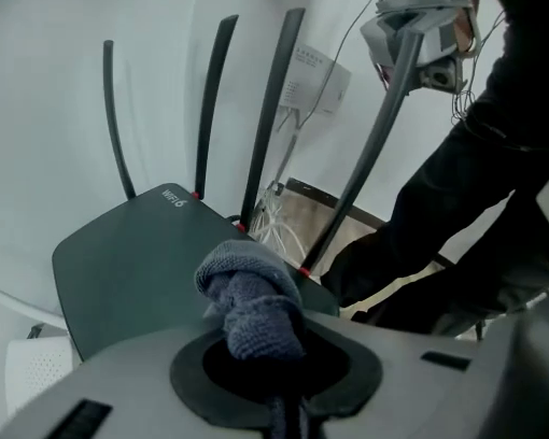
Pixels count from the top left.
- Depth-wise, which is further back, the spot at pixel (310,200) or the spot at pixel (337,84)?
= spot at pixel (310,200)
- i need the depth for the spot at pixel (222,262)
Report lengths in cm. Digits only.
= 8.5
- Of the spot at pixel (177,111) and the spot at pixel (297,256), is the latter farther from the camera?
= Yes
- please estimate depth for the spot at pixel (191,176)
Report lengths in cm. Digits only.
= 19.3
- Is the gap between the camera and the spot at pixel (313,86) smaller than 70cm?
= Yes
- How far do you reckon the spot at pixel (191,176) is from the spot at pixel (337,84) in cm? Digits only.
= 58.9
